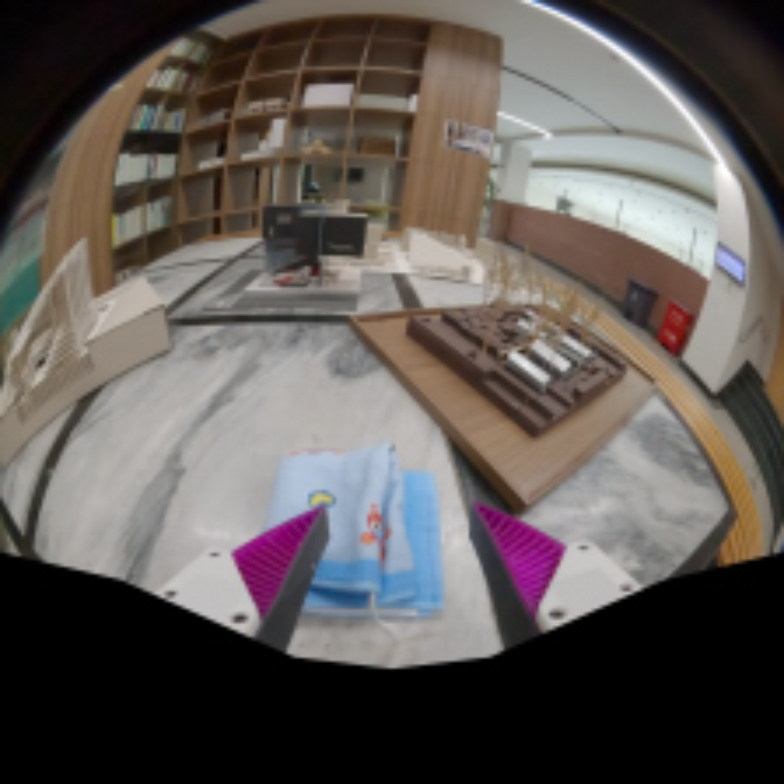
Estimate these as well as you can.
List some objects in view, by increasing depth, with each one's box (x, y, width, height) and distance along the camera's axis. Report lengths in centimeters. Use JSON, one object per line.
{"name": "blue folded towel", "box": [266, 444, 150, 162], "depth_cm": 21.9}
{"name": "blue folded towel", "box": [301, 472, 143, 148], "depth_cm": 26.7}
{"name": "brown wooden tray", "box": [350, 308, 304, 206], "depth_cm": 31.6}
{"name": "brown architectural model", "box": [406, 304, 220, 134], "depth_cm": 40.5}
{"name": "white architectural model", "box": [406, 231, 66, 49], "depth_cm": 102.2}
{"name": "black trash bin", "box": [623, 280, 35, 46], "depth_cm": 268.6}

